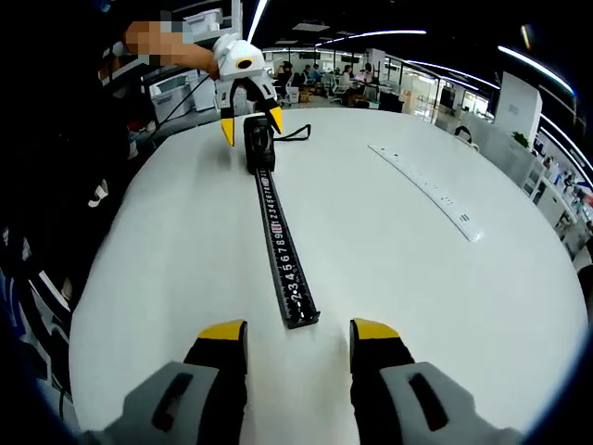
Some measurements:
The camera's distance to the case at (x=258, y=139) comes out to 27 centimetres.
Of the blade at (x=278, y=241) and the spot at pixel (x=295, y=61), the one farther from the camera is the spot at pixel (x=295, y=61).
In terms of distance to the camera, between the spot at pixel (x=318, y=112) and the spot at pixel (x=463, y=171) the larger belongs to the spot at pixel (x=318, y=112).
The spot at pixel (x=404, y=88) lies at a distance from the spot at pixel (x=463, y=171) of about 599 centimetres.
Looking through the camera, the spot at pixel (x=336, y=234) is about 21 centimetres away.
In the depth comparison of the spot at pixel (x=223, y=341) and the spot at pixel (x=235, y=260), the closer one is the spot at pixel (x=223, y=341).
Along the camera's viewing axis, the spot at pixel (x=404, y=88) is 402 centimetres out.
